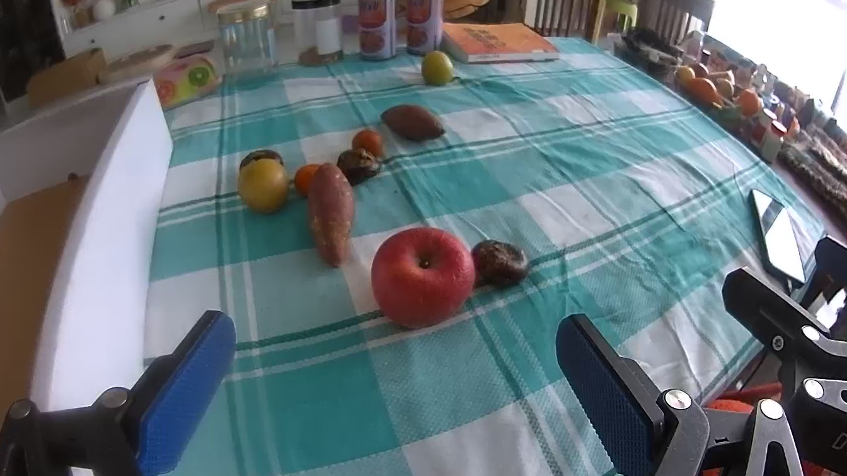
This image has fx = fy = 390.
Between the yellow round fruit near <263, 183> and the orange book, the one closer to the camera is the yellow round fruit.
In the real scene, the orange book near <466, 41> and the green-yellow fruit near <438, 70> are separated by 16.1 cm, point to point.
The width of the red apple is 6.5 cm.
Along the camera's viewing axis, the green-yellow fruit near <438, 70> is 54.4 cm out.
